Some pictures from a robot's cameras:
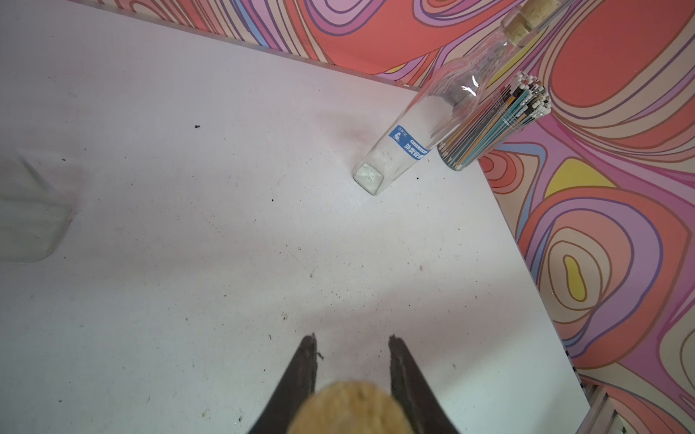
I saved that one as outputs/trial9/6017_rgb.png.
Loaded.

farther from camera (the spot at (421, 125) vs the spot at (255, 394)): The spot at (421, 125).
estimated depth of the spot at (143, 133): 270 millimetres.
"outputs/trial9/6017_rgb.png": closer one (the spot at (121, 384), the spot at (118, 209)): The spot at (121, 384).
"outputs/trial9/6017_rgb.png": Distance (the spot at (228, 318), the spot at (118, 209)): 144 millimetres.
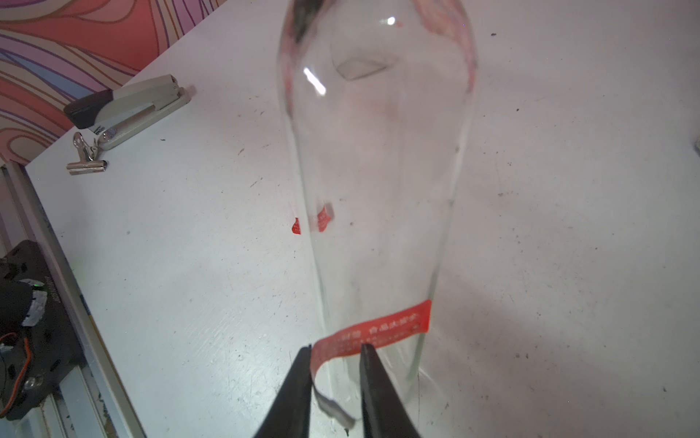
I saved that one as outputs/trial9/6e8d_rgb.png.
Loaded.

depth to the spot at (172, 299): 256 millimetres.
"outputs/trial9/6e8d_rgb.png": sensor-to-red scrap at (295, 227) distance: 261 millimetres.
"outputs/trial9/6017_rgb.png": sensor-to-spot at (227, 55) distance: 367 millimetres.
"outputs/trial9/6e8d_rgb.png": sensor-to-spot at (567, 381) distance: 172 millimetres.
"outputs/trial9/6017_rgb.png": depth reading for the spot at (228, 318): 243 millimetres.
